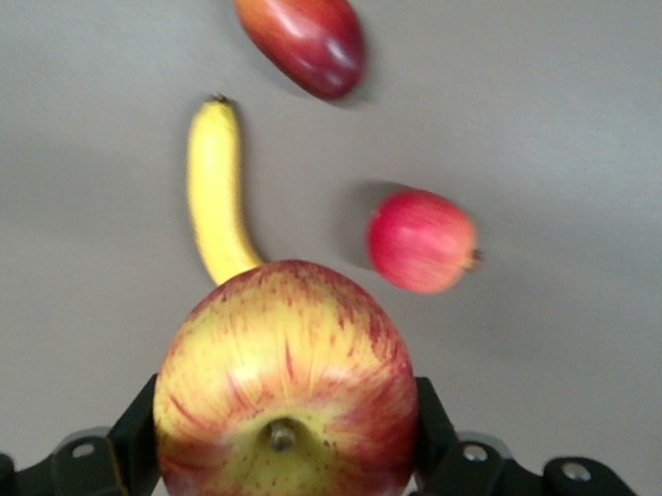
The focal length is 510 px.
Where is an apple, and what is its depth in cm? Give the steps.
Position in the image: (285, 397)
Opposite edges: (154, 394), (415, 394)
Apparent span = 415 - 154 = 261 px
Real span ≈ 6.7 cm
Depth = focal length · real span / apparent span = 510 · 6.7 / 261 = 13.1 cm
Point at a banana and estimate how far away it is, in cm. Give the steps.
Position in the image: (216, 208)
Opposite edges: (187, 195), (240, 185)
Apparent span = √((240 - 187)² + (195 - 185)²) = 54 px
Real span ≈ 4.0 cm
Depth = focal length · real span / apparent span = 510 · 4.0 / 54 = 37.8 cm
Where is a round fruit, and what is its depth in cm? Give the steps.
Position in the image: (421, 238)
Opposite edges: (401, 287), (446, 199)
Apparent span = √((446 - 401)² + (287 - 199)²) = 99 px
Real span ≈ 7.3 cm
Depth = focal length · real span / apparent span = 510 · 7.3 / 99 = 37.6 cm
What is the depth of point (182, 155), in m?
0.411
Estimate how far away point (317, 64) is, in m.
0.350
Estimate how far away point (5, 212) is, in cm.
42.0
